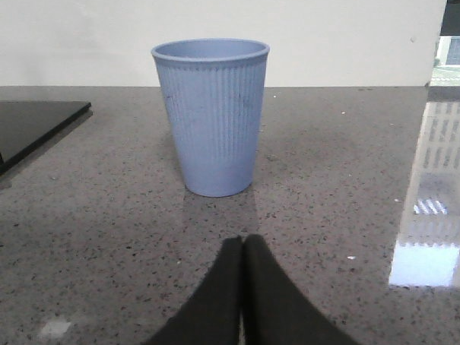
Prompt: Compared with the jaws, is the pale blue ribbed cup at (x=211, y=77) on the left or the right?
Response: left

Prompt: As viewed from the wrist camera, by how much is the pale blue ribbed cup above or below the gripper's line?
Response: Jog 39mm up.

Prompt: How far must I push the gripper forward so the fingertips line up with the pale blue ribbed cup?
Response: 137mm from the fingertips.

